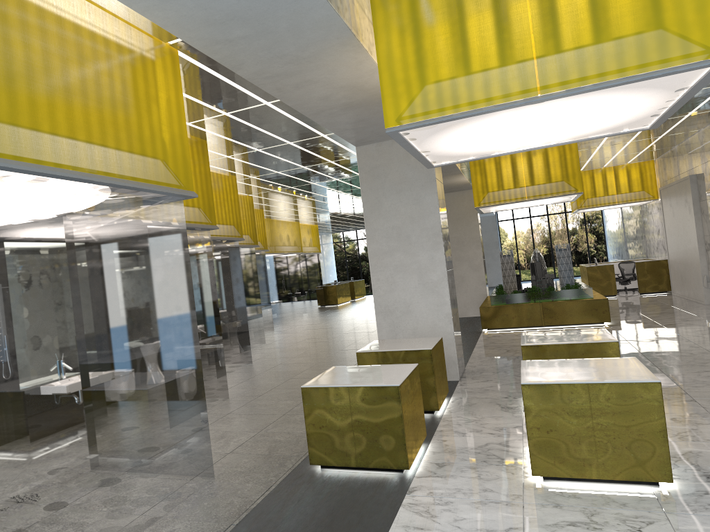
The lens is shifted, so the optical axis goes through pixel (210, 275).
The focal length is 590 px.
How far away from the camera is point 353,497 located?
6868 mm

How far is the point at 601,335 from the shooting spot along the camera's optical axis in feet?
30.7

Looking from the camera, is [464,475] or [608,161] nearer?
[464,475]

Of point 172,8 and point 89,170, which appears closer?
point 172,8

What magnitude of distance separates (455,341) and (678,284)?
58.4 feet

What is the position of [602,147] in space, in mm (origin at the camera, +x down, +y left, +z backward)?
(-4514, -13837, -20881)

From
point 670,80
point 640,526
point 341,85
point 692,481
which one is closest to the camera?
point 640,526

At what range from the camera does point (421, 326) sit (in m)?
13.0

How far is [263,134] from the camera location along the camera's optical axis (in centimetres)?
1356

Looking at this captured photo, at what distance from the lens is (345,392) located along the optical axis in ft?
25.0

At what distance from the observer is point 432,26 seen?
21.0 feet

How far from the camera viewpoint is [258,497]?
7.20 m

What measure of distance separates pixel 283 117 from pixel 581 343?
680 cm

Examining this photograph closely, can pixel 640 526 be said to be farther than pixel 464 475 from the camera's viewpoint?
No

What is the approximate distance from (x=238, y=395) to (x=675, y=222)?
20.7 m

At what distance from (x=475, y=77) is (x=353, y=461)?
4.80 metres

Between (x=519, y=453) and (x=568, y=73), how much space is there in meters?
4.75

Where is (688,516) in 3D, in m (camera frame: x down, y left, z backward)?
(2.26, -4.46, -5.53)

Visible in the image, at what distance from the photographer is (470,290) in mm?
25140

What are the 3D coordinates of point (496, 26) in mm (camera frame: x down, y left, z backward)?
(-2569, -2954, -6116)

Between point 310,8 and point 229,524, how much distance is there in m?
5.57

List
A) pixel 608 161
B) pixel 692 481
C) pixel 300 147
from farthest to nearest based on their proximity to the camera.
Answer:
pixel 608 161
pixel 300 147
pixel 692 481

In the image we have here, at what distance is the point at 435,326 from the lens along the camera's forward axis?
12.8 metres
